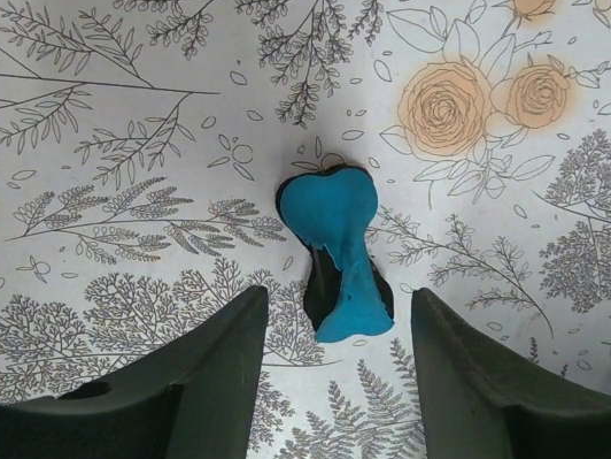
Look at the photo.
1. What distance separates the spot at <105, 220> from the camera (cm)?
21 cm
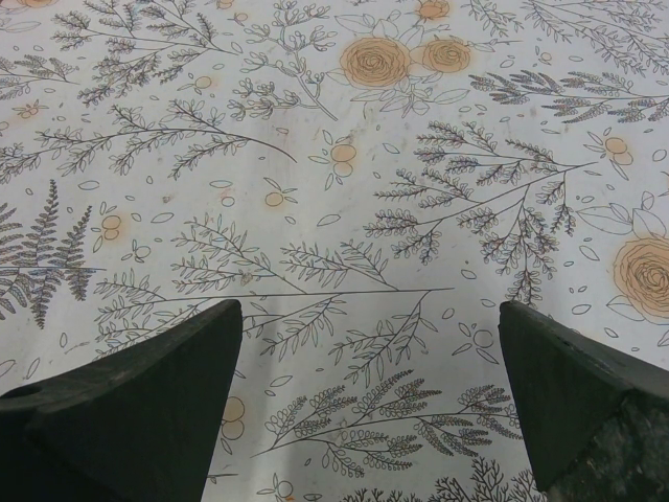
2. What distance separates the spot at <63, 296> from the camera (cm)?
21 cm
